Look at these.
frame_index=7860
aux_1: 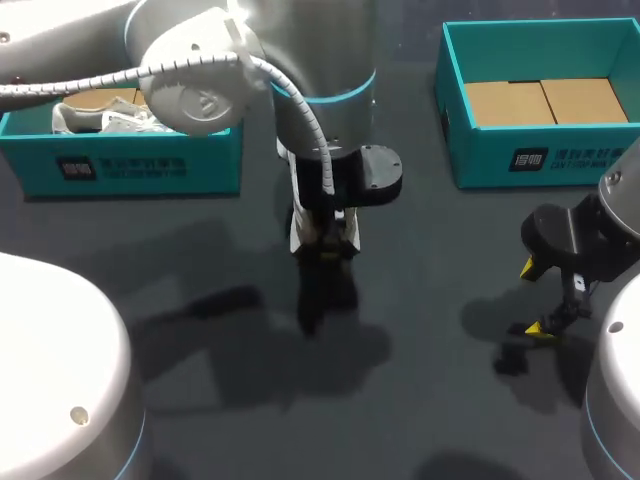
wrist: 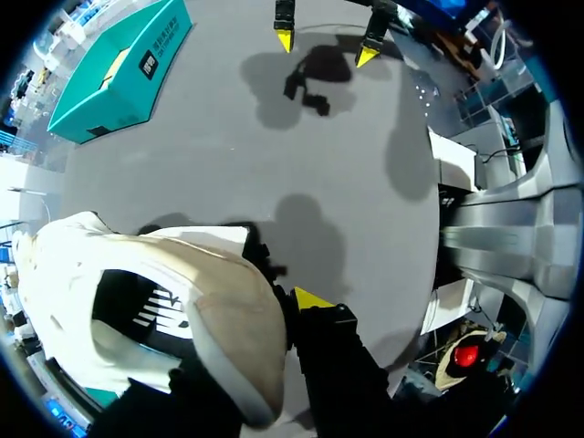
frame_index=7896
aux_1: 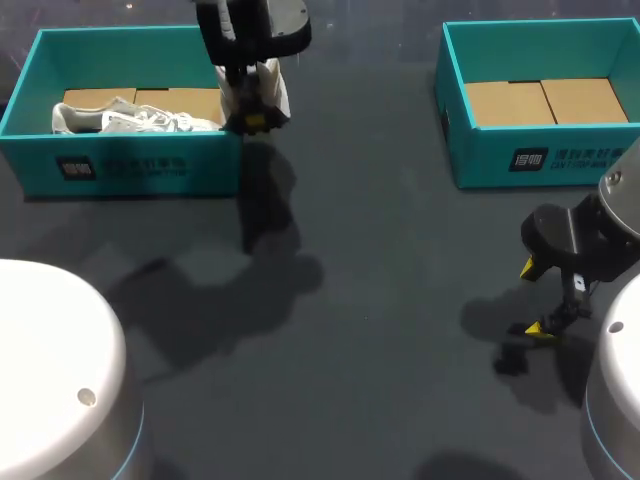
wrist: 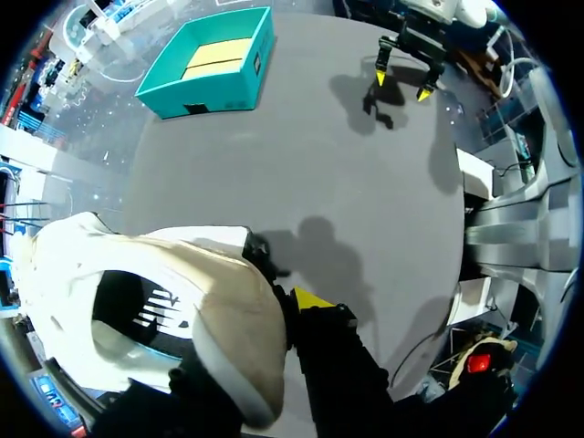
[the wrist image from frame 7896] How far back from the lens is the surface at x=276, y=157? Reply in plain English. Depth: 41 centimeters.
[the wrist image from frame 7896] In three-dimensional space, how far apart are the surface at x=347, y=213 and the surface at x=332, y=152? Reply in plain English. That's roughly 14 centimeters.
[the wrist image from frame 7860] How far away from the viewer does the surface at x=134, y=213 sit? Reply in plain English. Depth: 28 centimeters.
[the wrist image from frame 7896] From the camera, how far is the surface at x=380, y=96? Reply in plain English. The depth is 41 centimeters.
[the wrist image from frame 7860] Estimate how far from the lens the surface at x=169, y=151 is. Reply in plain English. 29 centimeters or so.
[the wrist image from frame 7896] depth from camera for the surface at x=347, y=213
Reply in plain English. About 39 centimeters.
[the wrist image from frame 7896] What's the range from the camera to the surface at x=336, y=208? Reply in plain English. About 39 centimeters from the camera.
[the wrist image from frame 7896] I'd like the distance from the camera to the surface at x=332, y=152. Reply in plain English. Estimated at 41 centimeters.
